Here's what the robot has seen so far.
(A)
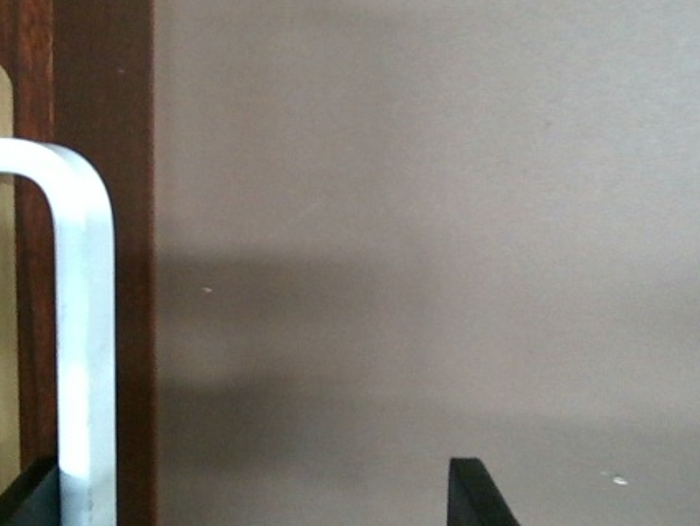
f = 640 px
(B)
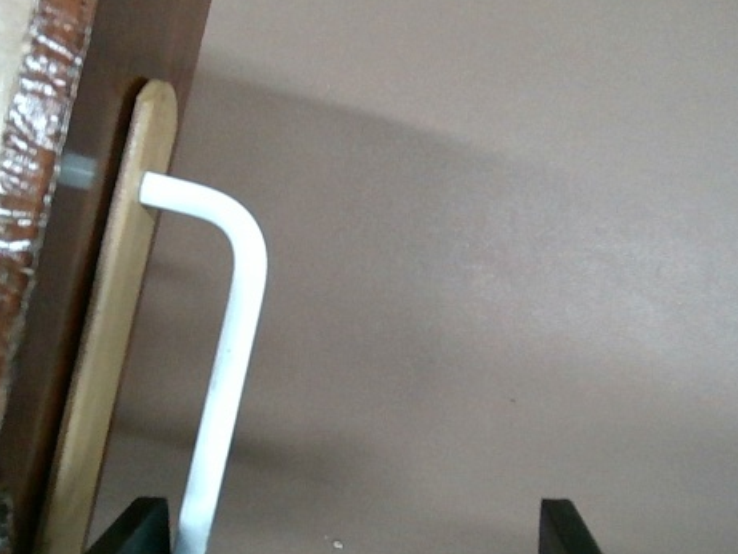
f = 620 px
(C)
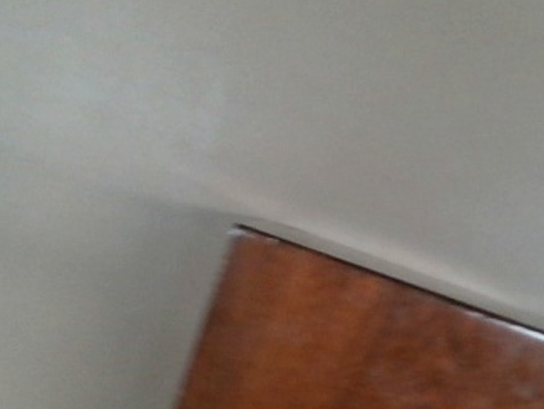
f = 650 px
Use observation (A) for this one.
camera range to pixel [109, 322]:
5 inches
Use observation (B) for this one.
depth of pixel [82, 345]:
5 inches
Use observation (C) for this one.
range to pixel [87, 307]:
25 inches
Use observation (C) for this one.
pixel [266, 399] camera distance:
16 inches
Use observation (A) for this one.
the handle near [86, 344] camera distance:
5 inches
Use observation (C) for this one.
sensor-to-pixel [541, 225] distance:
23 inches
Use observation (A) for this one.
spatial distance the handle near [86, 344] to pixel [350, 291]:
6 inches
